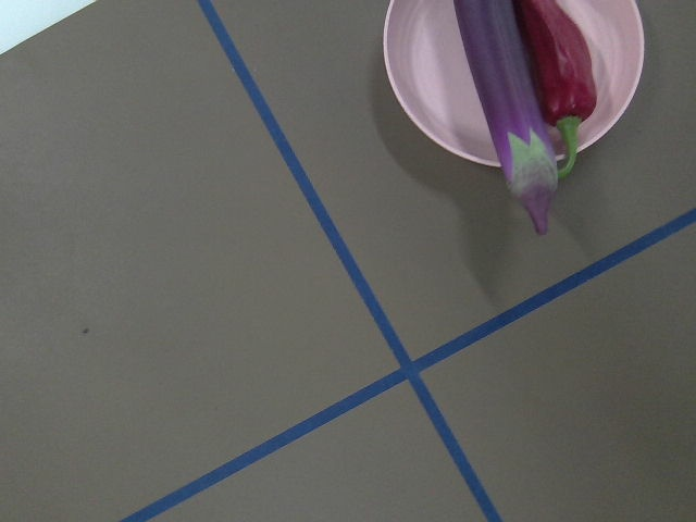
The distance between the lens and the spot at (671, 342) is 0.383 meters.
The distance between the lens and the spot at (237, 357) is 0.400 meters.
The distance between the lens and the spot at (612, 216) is 0.393 meters.
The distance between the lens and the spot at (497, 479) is 0.382 meters.
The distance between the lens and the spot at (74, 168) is 0.422 meters.
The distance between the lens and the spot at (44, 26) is 0.438 meters.
